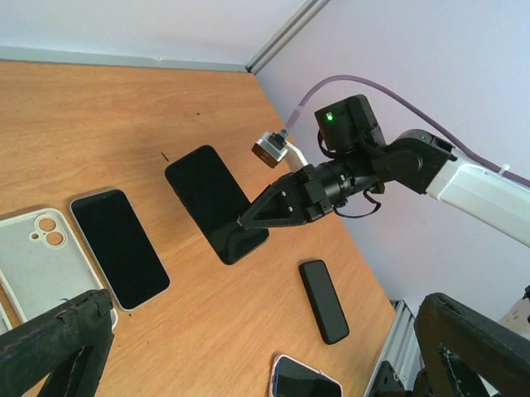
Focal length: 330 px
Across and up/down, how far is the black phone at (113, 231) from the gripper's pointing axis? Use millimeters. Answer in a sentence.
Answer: The alignment correction needed for the black phone at (113, 231) in the gripper frame is 187 millimeters to the left and 139 millimeters down.
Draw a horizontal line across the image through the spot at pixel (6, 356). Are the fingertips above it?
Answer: Yes.
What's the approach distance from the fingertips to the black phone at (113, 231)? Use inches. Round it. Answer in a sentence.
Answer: Projected onto the approach axis, the distance from the fingertips to the black phone at (113, 231) comes to 10 inches.
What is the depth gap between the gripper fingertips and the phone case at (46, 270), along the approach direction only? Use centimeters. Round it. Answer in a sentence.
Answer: Projected onto the approach axis, the distance from the fingertips to the phone case at (46, 270) comes to 19 centimeters.
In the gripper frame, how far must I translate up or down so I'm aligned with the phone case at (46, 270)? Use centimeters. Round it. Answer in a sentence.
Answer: The TCP, moving up or down in the tool frame to center on the phone case at (46, 270), needs to go 14 centimeters down.
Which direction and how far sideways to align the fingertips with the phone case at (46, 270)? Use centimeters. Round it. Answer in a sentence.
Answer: The arm's lateral step to align the jaws with the phone case at (46, 270) is 23 centimeters to the left.
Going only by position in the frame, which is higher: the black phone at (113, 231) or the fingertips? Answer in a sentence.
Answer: In the frame, the black phone at (113, 231) appears higher than the fingertips.
